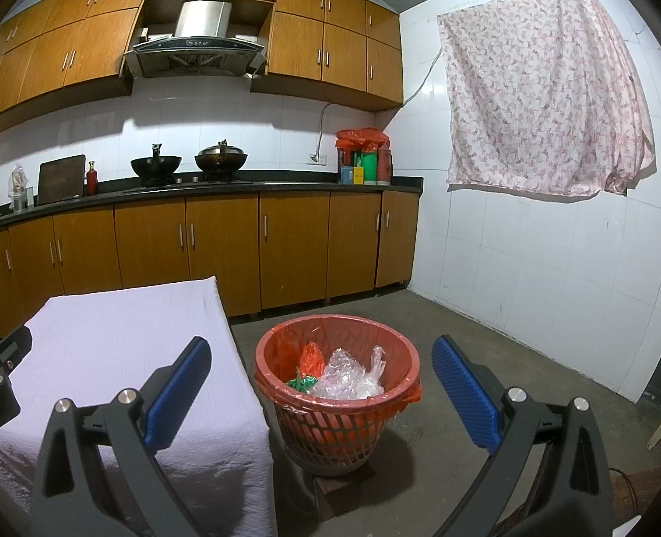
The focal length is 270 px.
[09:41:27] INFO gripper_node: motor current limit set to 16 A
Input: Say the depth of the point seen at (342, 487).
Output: ~40.0 centimetres.
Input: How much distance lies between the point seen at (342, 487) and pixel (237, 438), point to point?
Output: ~30.7 centimetres.
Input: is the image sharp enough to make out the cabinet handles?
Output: Yes, they're clearly visible.
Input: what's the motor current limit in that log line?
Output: 16 A
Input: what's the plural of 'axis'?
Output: axes
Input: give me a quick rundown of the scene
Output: It's a kitchen with wooden cabinets, a dark countertop and a range hood above two pans. A lined bin with plastic bags in it stands on the floor, next to a surface covered in a pale cloth. Two gripper fingers with blue pads reach in from the bottom, and a floral cloth hangs on the tiled wall at right.
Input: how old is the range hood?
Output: Can't tell its age from a photo.
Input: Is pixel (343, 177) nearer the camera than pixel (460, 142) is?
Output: No.
